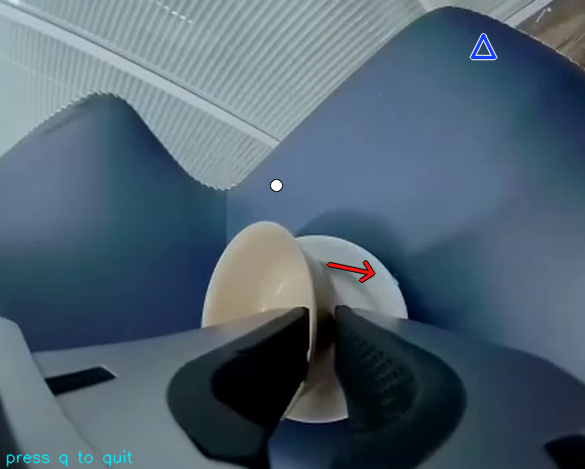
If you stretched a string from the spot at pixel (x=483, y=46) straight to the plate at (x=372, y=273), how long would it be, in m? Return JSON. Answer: {"value_m": 0.188}
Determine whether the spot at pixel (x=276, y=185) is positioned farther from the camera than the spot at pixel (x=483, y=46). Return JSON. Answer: {"value": true}
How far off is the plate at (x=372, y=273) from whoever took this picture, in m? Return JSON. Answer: {"value_m": 0.128}
